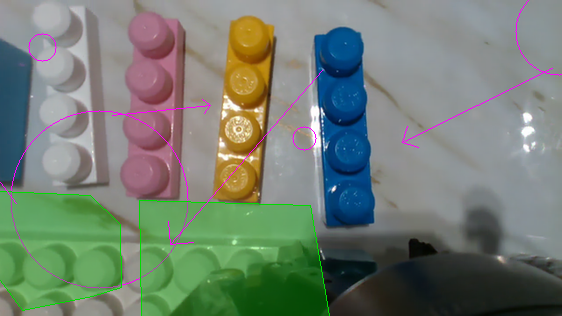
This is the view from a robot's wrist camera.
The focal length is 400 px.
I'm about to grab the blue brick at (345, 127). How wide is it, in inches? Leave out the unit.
1.2
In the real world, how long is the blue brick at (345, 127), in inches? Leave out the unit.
4.8
